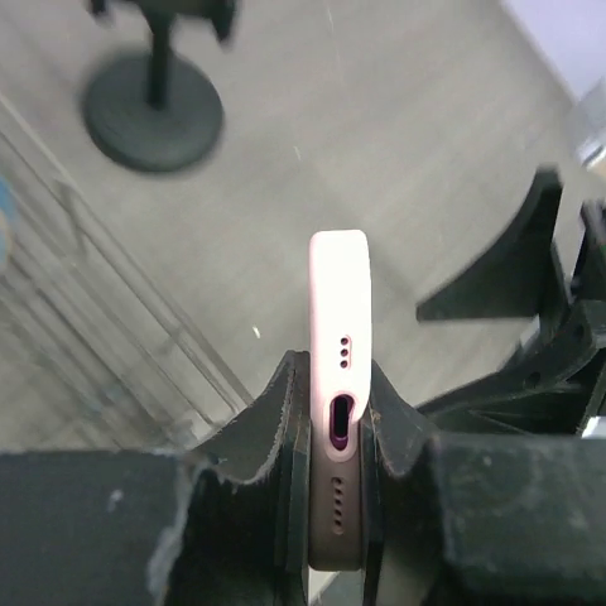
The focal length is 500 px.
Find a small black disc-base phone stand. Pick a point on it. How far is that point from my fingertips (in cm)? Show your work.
Where the fingertips would meet: pixel (333, 366), depth ~ 14.9 cm
Small black disc-base phone stand: pixel (150, 106), depth ~ 39.6 cm
Ahead = object depth - fingertip depth = 39.6 - 14.9 = 24.7 cm
Right of the fingertips ~ -15.3 cm
Down from the fingertips ~ -17.8 cm
Straight-line distance = sqrt(ahead**2 + right**2 + down**2) = sqrt(24.7**2 + (-15.3)**2 + (-17.8)**2) = 34.1 cm
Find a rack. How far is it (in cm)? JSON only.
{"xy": [72, 354], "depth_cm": 35.8}
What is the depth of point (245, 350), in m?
0.408
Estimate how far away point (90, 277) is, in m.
0.373
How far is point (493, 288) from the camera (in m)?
0.304
